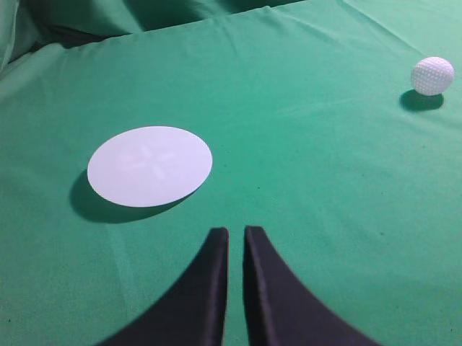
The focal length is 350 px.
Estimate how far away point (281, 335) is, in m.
0.063
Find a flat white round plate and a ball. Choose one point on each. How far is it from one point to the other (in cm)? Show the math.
Flat white round plate: at (149, 164), depth ~ 34.2 cm
Ball: at (432, 75), depth ~ 36.1 cm
Difference across the image ~ 29.6 cm
Depth difference = 36.1 - 34.2 = 1.9 cm
Distance = sqrt(difference across the image**2 + depth difference**2) = sqrt(29.6**2 + 1.9**2) = 29.7 cm
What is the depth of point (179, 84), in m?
0.478
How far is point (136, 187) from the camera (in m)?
0.320
